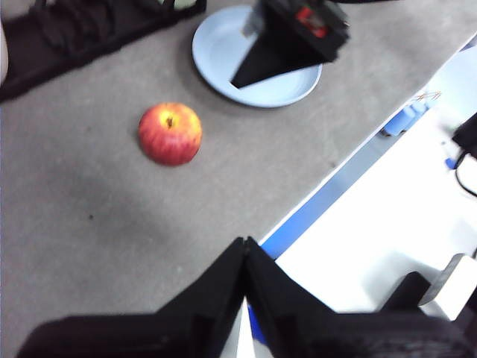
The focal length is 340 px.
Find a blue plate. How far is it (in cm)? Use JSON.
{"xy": [223, 52], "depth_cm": 52.2}
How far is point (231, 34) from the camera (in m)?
0.54
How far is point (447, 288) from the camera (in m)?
0.31
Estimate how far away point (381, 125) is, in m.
0.51
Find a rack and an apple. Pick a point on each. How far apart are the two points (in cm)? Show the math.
Rack: at (74, 36), depth ≈ 46.8 cm
Apple: at (170, 132), depth ≈ 40.1 cm
Difference across the image ≈ 20.2 cm
Depth difference = 46.8 - 40.1 = 6.7 cm
Straight-line distance = √(difference across the image² + depth difference²) = √(20.2² + 6.7²) = 21.3 cm
